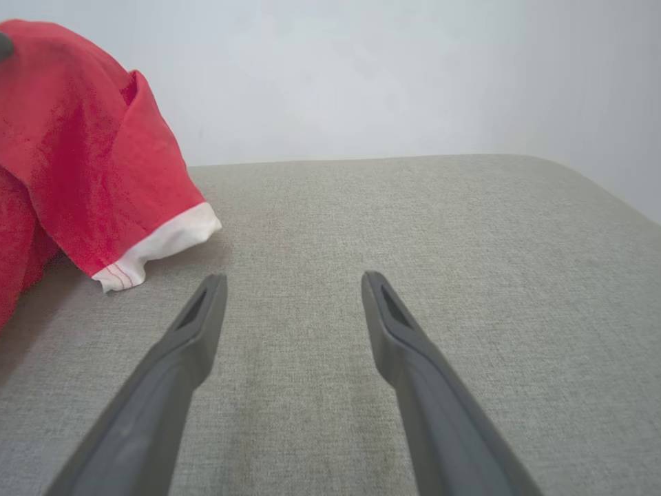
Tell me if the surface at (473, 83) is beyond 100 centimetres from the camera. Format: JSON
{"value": false}
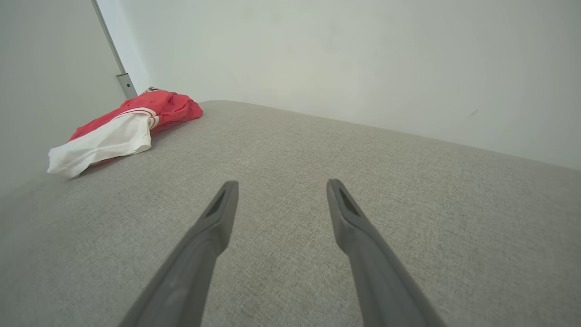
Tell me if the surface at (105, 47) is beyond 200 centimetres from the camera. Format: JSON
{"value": false}
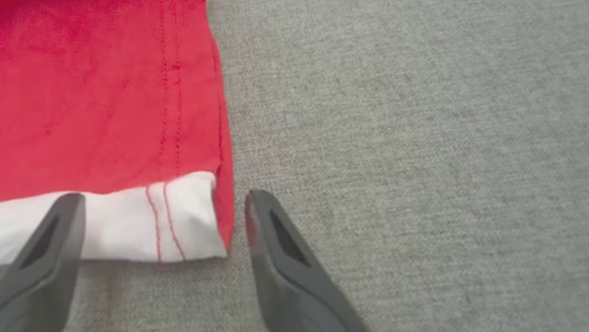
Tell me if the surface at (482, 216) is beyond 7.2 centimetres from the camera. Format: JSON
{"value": true}
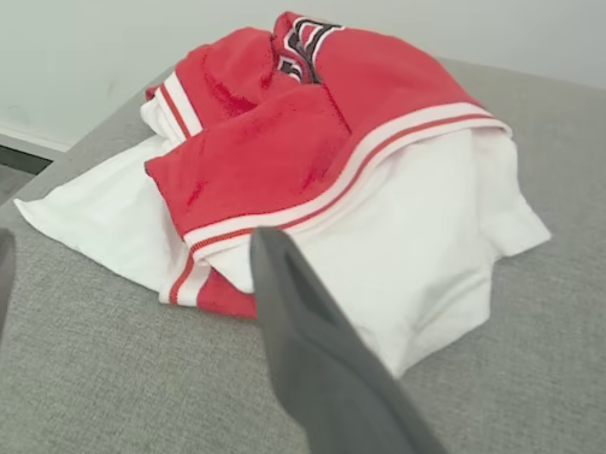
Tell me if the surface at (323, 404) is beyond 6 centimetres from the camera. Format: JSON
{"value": true}
